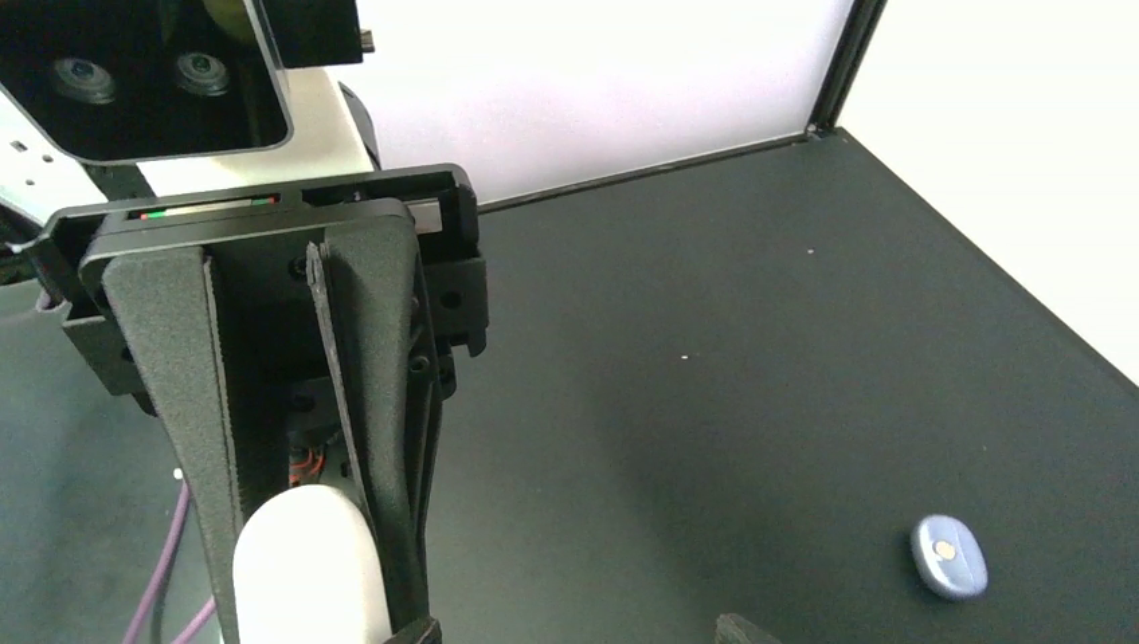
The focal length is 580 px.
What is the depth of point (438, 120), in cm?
67.4
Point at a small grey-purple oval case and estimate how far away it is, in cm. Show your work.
Position in the image: (943, 542)
Edges: (917, 568), (980, 547)
Size in the image = √((980 - 917)² + (568 - 547)²) = 66 px
Physical size ≈ 5.1 cm
Depth = focal length · physical size / size in the image = 580 · 5.1 / 66 = 44.8 cm
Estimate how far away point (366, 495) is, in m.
0.12
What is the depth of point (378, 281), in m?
0.12
